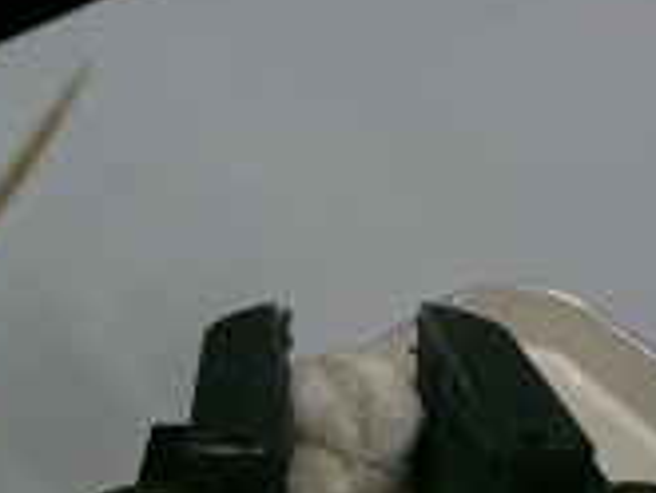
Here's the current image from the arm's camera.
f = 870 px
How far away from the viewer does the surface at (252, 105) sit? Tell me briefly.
Looks like 384 millimeters.

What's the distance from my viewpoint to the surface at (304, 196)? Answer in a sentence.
That's 328 millimeters.

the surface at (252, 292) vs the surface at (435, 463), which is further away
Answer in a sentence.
The surface at (252, 292) sits farther back.

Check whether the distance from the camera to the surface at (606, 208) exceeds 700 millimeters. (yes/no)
No.

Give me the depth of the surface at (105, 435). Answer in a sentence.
That's 257 millimeters.

